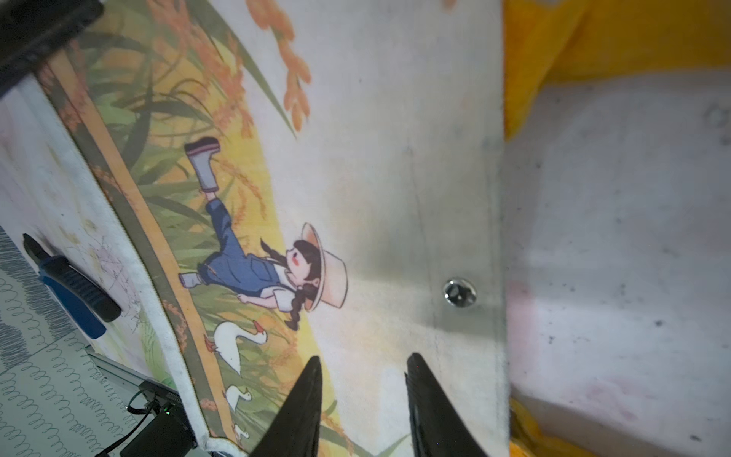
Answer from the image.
lens-to-pixel x=222, y=66 distance (centimetres) = 10.3
measured depth of pixel x=609, y=436 (centimetres) = 11.0
3D dist pixel x=302, y=94 to pixel x=248, y=313 (centimetres) = 13.8
pixel x=517, y=315 depth (from camera) (centimetres) = 10.5
pixel x=107, y=333 depth from viewpoint (centimetres) = 38.3
nearest to cam (pixel x=302, y=94|pixel x=248, y=313) = pixel x=302, y=94
pixel x=77, y=64 observed depth (centimetres) = 14.3
